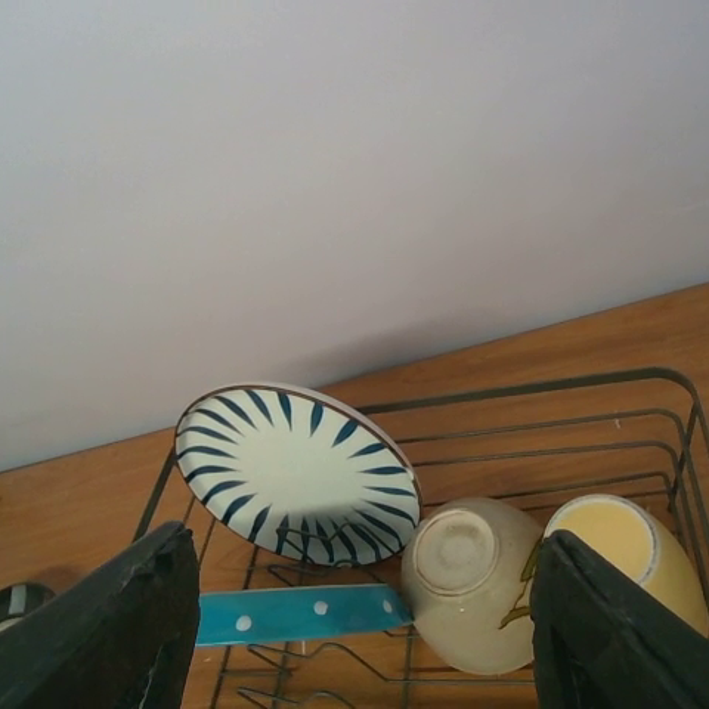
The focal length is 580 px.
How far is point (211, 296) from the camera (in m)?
0.59
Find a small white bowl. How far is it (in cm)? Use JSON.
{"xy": [470, 554], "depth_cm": 36.8}
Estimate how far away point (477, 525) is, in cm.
37.7
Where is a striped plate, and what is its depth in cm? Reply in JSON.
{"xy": [282, 461], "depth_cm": 44.8}
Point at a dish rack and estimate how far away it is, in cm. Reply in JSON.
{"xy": [542, 443], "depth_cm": 48.7}
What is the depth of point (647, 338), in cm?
51.2
